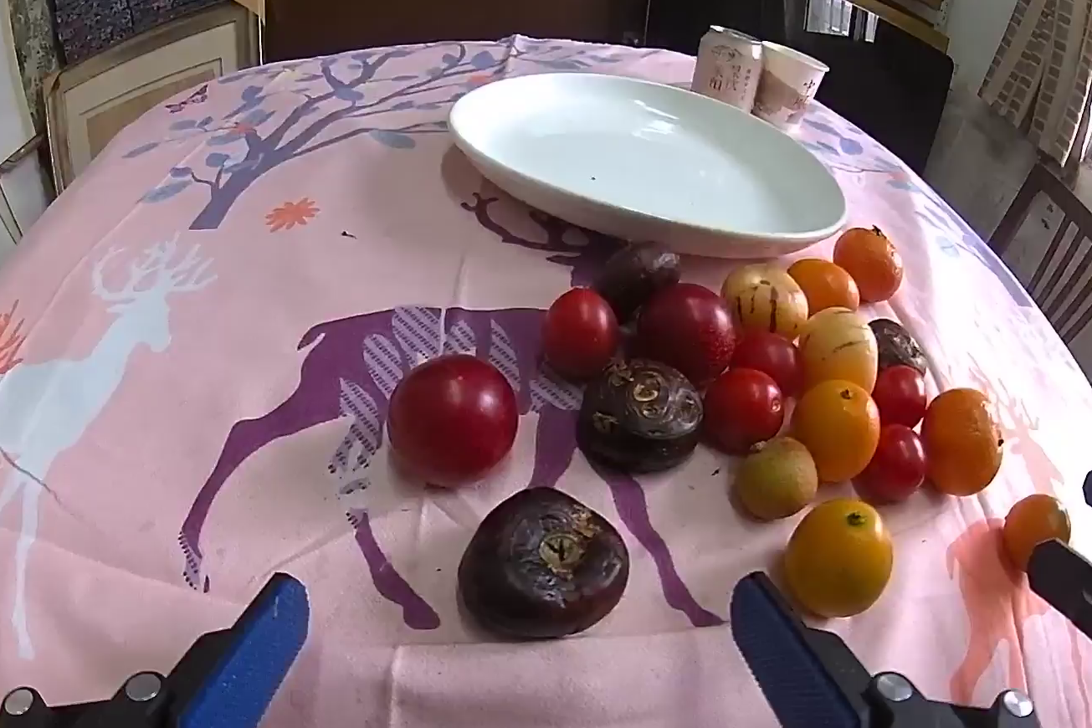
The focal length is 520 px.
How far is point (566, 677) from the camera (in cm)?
13.2
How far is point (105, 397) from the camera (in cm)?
17.8
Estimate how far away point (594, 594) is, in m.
0.131
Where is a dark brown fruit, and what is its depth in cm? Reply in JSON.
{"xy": [543, 563], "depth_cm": 13.3}
